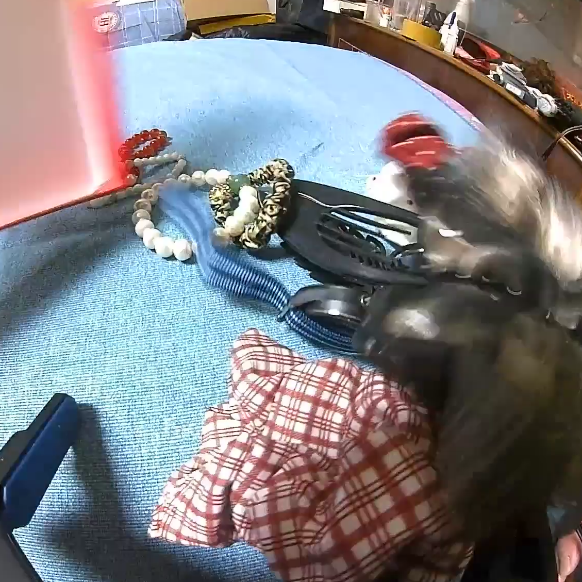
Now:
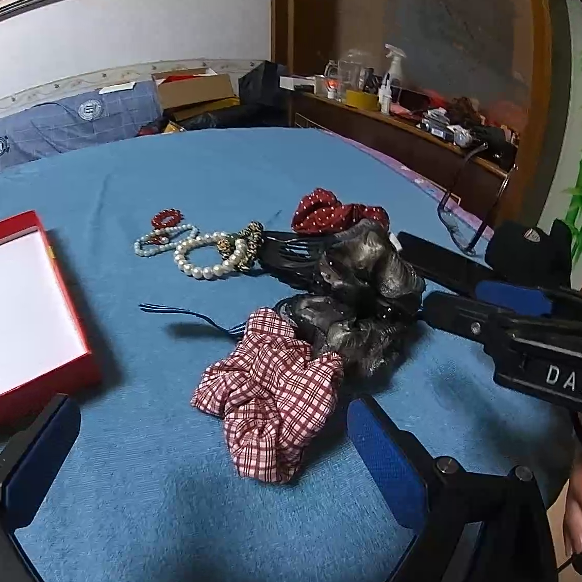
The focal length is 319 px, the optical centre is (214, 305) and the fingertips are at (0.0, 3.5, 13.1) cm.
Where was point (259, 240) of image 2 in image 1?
[284, 198]
